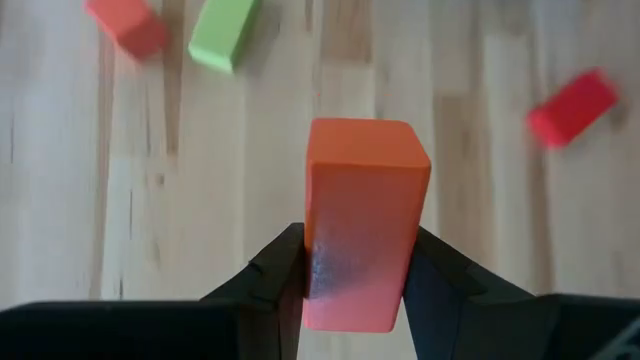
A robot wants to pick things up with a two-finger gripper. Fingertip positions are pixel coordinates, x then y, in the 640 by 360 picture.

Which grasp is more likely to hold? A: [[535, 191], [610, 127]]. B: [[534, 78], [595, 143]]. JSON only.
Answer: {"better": "B", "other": "misses"}

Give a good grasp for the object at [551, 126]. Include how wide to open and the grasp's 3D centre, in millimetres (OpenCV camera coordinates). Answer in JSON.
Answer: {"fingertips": [[545, 81], [588, 138]], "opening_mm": 54, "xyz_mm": [184, -55, 241]}

